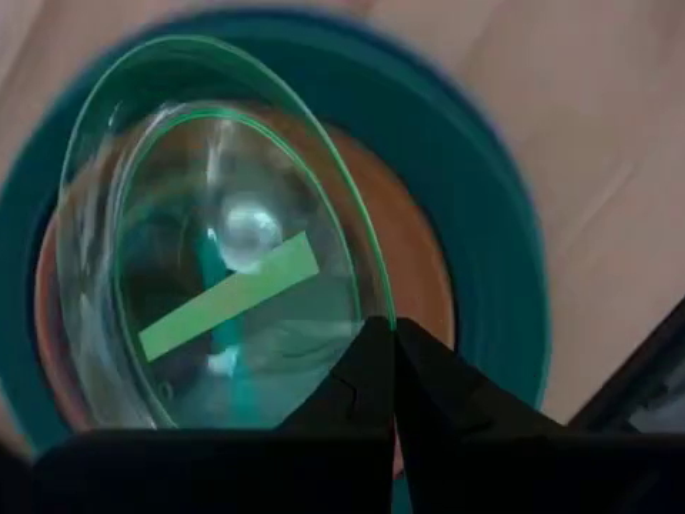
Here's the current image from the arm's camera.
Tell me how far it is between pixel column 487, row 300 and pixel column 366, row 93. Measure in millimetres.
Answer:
97 mm
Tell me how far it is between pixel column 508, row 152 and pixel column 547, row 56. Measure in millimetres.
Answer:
44 mm
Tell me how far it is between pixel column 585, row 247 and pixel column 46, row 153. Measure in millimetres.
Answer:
244 mm
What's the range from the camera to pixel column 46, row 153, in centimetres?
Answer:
20 cm
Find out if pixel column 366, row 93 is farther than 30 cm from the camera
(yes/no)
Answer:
no
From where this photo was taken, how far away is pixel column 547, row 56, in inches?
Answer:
8 in
